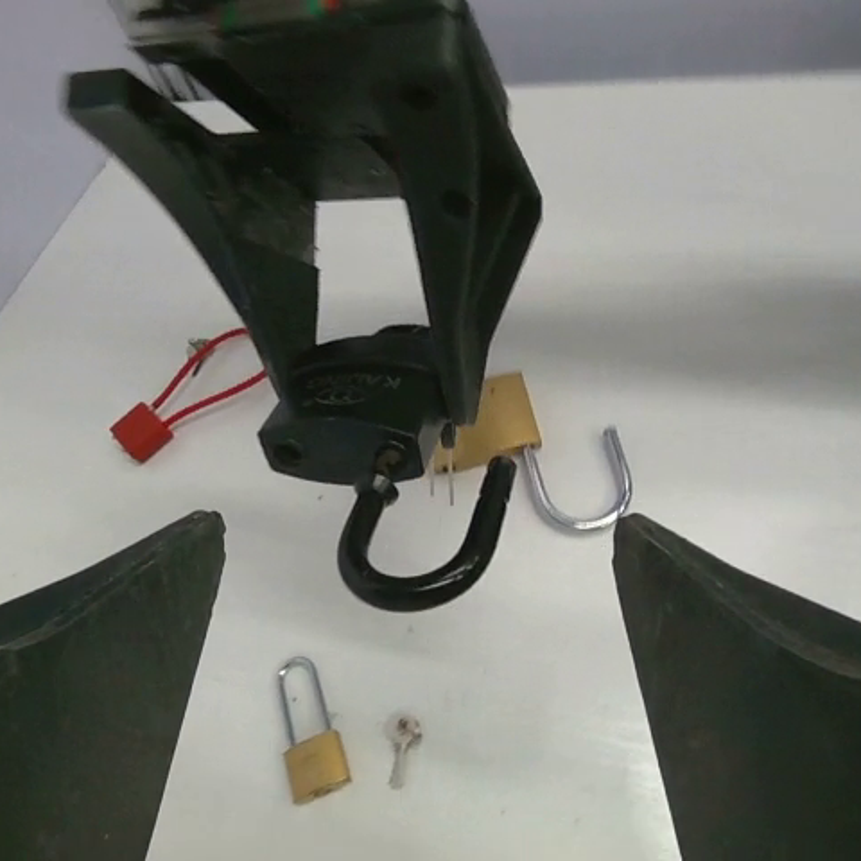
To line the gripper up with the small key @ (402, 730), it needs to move 1 centimetre left.
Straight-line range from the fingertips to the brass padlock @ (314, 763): 25 centimetres.
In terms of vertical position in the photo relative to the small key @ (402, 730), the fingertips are further up.
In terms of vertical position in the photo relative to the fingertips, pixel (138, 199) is further up.
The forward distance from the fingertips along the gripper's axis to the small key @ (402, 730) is 3 centimetres.
